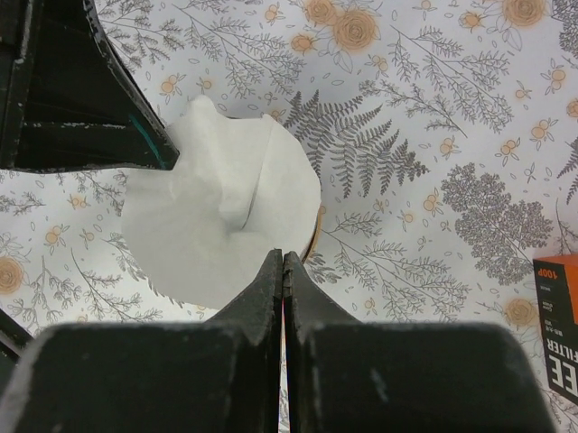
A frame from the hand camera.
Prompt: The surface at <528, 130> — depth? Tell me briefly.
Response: Around 0.355 meters.

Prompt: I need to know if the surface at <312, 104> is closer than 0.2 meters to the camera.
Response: Nope

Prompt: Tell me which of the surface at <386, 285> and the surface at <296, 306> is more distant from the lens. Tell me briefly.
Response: My answer is the surface at <386, 285>.

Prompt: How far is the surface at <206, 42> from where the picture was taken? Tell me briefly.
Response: The depth is 0.368 meters.

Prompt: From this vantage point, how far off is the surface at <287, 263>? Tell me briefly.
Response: Somewhere near 0.129 meters.

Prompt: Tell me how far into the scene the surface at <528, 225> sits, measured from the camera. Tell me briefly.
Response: 0.354 meters.

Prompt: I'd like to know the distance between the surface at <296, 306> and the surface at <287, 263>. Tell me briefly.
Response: My estimate is 0.041 meters.

